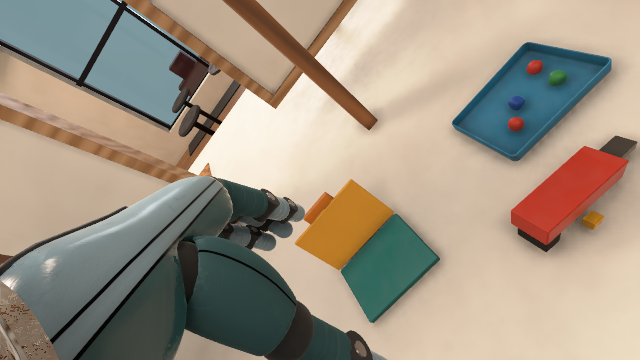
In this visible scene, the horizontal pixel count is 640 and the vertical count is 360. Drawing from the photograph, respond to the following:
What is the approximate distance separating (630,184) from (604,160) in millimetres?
59

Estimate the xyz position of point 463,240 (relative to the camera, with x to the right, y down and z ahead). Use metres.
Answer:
(0.279, 0.118, 0.550)

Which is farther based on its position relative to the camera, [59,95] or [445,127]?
[59,95]

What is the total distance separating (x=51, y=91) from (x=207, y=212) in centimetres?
497.5

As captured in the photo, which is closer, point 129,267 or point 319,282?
point 129,267

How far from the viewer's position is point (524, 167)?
52.8cm

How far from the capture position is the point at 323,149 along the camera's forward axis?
3.139 ft

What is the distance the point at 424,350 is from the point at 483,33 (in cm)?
73.6

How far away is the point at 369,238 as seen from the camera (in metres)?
0.696

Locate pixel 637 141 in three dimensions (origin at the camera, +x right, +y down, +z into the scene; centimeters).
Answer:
(49.1, -6.0, 43.7)

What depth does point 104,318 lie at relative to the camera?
1.97 inches

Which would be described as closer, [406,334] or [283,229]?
[283,229]

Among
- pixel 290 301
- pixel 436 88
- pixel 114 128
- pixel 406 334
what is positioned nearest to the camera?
pixel 290 301

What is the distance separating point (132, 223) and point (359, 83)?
0.975 metres

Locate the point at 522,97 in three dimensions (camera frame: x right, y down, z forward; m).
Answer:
(0.413, -0.168, 0.577)

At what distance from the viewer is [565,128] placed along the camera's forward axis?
0.508 metres

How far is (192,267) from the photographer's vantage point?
7.2cm

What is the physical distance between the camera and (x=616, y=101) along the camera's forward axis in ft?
1.555

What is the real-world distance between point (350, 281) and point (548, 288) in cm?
37.0

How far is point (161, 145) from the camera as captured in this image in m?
4.486

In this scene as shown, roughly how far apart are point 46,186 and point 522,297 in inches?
43.98

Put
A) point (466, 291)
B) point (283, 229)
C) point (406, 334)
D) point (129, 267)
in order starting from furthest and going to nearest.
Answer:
point (406, 334)
point (466, 291)
point (283, 229)
point (129, 267)

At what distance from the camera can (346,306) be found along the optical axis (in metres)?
0.666
